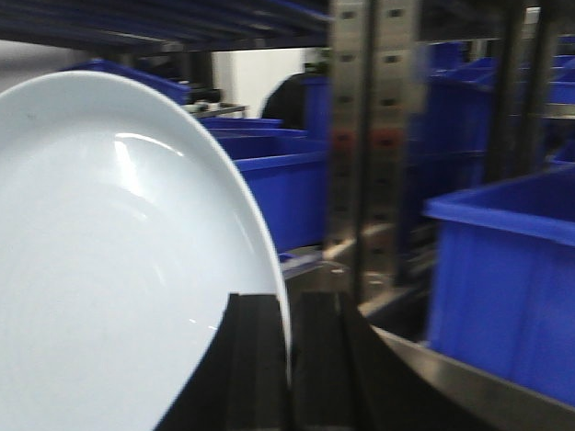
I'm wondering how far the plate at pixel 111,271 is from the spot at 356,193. Around 17.8 inches, point to point.
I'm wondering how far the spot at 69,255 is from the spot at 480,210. Around 13.9 inches, point to point.
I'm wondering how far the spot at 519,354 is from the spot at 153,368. Around 14.7 inches, point to point.
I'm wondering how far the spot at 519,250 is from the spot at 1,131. Around 15.6 inches, point to point.
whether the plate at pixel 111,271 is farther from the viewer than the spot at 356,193 no
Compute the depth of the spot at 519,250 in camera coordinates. Roughly 16.1 inches.
